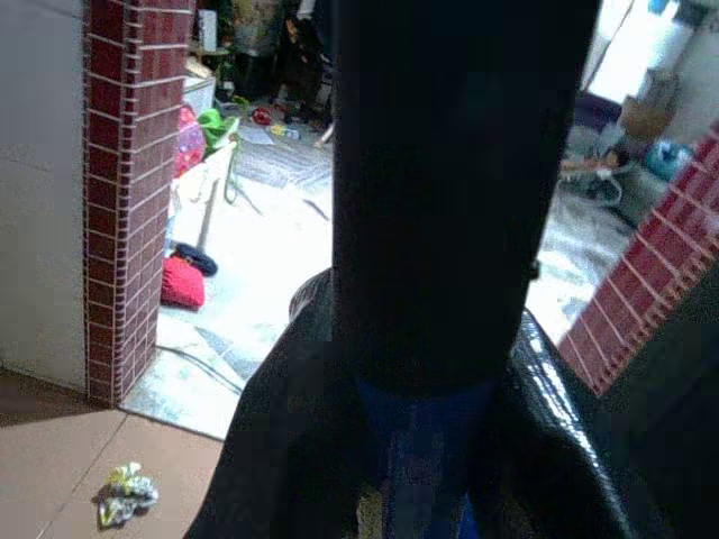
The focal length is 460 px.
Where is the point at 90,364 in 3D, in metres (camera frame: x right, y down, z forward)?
(-0.517, 0.197, 0.873)

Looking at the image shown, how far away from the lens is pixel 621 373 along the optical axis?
2.428ft

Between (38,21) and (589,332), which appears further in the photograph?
(589,332)

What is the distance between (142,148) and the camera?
0.69 meters

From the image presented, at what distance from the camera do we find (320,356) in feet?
0.20

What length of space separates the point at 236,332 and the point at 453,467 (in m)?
1.18

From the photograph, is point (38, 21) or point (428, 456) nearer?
point (428, 456)

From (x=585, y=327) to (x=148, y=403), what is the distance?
34.78 inches

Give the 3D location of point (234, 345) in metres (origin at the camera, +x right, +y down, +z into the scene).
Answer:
(-0.317, 0.210, 1.148)

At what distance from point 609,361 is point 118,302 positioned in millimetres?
837

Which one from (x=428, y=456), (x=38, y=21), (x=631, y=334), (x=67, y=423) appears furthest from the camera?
(x=67, y=423)

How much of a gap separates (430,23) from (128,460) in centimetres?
99.4

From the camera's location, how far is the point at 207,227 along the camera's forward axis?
4.361 ft

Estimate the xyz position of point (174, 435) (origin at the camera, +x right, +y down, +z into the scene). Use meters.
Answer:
(-0.371, 0.346, 0.910)

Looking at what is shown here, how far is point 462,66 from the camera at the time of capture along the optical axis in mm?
49

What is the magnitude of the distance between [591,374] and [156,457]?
31.86 inches

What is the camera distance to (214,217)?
1335mm

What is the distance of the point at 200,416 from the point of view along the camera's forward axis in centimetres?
96.0

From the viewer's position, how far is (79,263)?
76.4cm

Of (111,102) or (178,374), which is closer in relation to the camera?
(111,102)

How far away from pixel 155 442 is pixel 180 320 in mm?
347

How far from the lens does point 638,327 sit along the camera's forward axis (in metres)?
0.72

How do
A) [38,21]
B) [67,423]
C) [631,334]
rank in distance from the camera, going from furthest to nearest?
[67,423] → [631,334] → [38,21]
